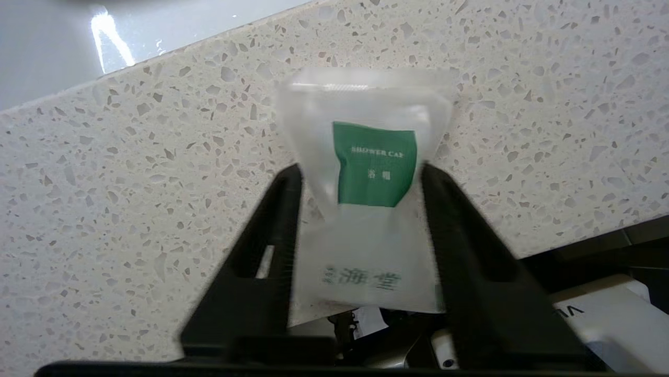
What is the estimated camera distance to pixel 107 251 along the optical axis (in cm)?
14.9

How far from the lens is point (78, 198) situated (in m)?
0.143

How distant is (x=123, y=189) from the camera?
0.468ft

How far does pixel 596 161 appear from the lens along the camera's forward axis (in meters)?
0.141

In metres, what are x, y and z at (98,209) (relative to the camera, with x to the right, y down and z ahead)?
(-0.101, 0.007, 0.145)

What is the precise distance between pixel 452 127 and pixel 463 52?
29 mm

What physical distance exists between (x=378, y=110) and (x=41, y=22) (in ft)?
0.775

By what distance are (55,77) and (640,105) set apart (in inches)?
12.21

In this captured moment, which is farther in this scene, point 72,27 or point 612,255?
point 612,255

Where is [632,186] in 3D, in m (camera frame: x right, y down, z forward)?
(0.126, -0.002, 0.143)

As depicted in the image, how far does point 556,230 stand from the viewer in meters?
0.147

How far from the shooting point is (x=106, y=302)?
0.154 m

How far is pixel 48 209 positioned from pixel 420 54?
0.167 metres

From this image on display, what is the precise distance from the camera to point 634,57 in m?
0.131

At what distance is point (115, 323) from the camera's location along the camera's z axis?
157 millimetres

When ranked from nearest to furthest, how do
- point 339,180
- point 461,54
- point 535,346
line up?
1. point 535,346
2. point 339,180
3. point 461,54

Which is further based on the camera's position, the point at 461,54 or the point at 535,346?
the point at 461,54

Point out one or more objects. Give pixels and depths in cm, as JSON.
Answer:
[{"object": "speckled counter", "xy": [130, 183], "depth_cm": 14.2}, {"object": "squarish white pouch", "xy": [366, 209], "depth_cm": 10.8}]
